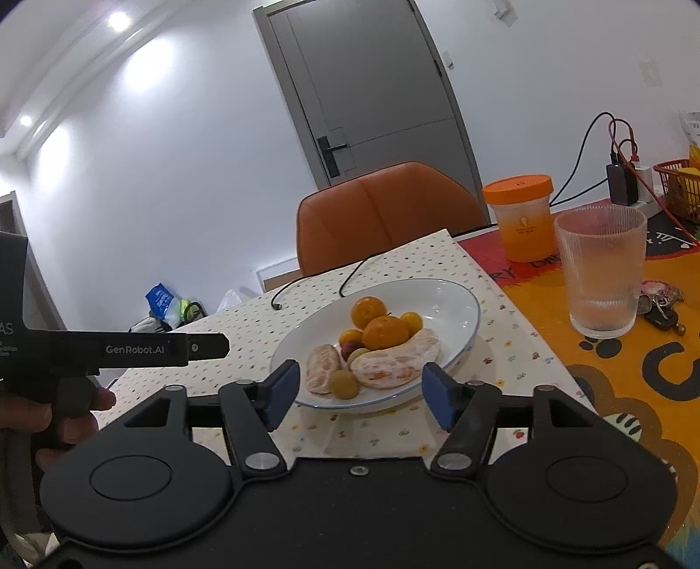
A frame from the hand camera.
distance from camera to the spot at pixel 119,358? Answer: Roughly 0.143 m.
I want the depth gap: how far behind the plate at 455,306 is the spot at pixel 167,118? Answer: Roughly 1.231 m.
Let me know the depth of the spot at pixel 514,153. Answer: Roughly 1.172 m.
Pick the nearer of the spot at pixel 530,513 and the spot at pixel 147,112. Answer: The spot at pixel 530,513.
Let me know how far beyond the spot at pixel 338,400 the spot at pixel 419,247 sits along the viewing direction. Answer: Roughly 0.321 m.
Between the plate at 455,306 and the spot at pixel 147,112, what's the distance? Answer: Roughly 2.185 m.
